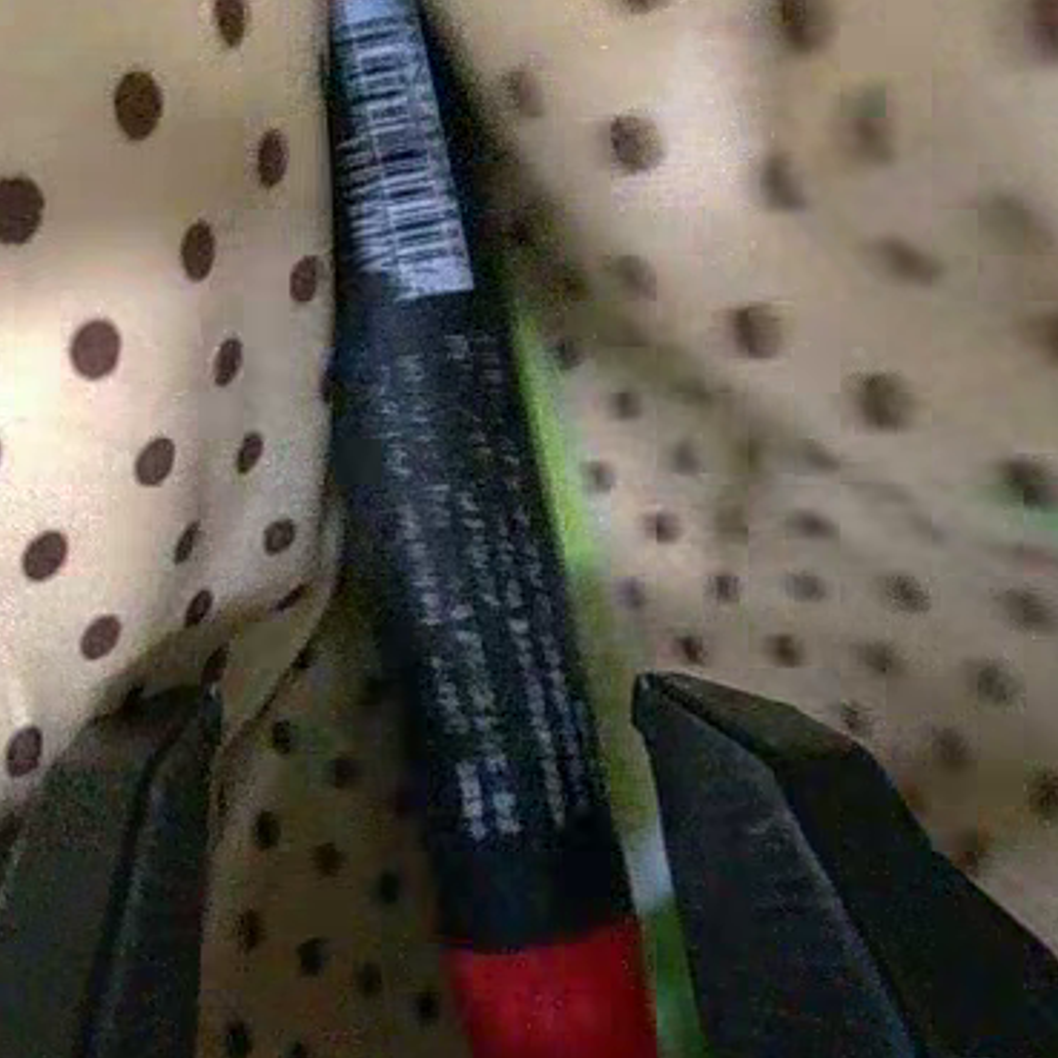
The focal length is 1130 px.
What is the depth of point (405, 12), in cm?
10.0
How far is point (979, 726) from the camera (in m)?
0.106
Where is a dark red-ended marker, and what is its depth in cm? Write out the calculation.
Location: (451, 652)
Endpoints: (376, 628), (566, 587)
Size in the image = sqrt((566 - 376)**2 + (628 - 587)**2) = 194 px
Real size ~ 2.0 cm
Depth = focal length * real size / size in the image = 1130 * 2.0 / 194 = 11.6 cm
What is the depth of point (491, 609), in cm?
11.0
